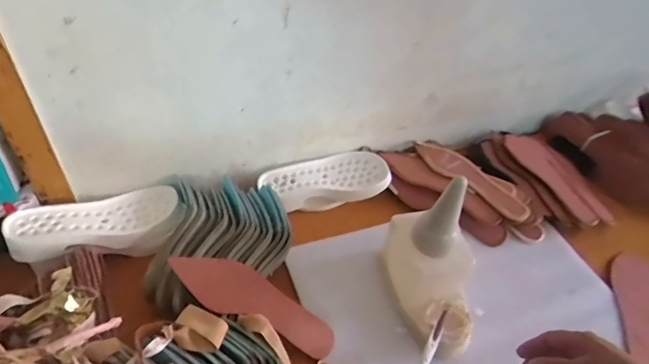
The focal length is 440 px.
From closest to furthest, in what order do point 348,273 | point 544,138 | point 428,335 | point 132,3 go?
1. point 132,3
2. point 428,335
3. point 348,273
4. point 544,138

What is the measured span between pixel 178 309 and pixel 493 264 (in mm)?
524

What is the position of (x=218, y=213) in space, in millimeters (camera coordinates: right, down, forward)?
(-171, 52, 712)

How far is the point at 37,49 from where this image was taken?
567 mm

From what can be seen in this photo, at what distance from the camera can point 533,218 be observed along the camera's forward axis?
32.38 inches

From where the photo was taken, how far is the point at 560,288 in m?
0.77

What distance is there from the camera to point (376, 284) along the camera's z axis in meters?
0.72

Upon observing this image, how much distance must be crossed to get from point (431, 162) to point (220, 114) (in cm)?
43.2

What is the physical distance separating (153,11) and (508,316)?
0.70 meters

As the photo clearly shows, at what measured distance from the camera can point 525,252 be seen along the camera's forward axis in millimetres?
805

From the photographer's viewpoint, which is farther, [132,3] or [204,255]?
[204,255]

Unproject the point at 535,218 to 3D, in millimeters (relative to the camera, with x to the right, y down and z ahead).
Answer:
(395, 68, 826)

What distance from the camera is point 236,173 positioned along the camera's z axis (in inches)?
32.42

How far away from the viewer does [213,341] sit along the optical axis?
55.0 centimetres

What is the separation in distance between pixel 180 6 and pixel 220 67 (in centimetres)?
10.7

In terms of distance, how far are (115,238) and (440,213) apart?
493mm

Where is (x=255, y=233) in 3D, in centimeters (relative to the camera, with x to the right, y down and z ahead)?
(-11.0, 8.3, 70.5)

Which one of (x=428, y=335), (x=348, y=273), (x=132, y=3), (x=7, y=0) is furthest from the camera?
(x=348, y=273)

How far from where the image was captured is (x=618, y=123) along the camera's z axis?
102.0 cm

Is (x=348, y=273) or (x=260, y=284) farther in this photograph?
(x=348, y=273)

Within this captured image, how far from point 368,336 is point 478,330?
176mm

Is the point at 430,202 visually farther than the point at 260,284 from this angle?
Yes

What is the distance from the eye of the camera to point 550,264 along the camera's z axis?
801 millimetres
